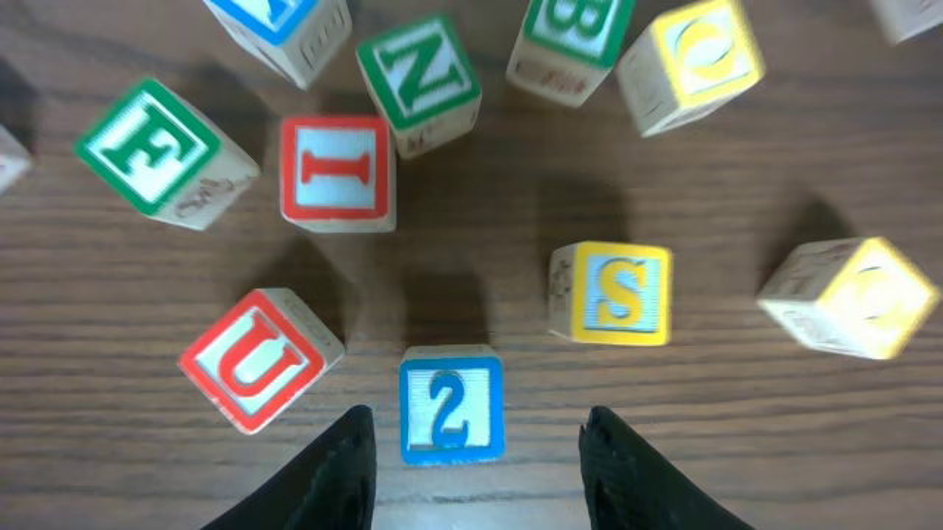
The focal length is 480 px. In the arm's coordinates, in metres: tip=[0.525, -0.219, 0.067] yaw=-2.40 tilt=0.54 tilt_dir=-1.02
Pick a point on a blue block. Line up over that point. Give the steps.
Blue block: at (450, 384)
Where the gripper would land: (454, 394)
Gap right in the image ~ -0.001 m
Gap up in the image ~ 0.002 m
Image right, in the arm's axes = (cos(yaw), sin(yaw)) = (cos(-2.40), sin(-2.40)) = (-0.737, -0.675)
Image up, in the arm's axes = (-sin(yaw), cos(yaw)) = (0.675, -0.737)
Move = gap right * image right + gap up * image up = -0.001 * (-0.737, -0.675) + 0.002 * (0.675, -0.737) = (0.002, -0.001) m
Target = tip + move = (0.525, -0.219) + (0.002, -0.001) = (0.527, -0.220) m
Distance to move = sqrt(0.002**2 + (-0.001)**2) = 0.002 m
Lined up before moving (within 0.02 m)? 0.002 < 0.02, so yes
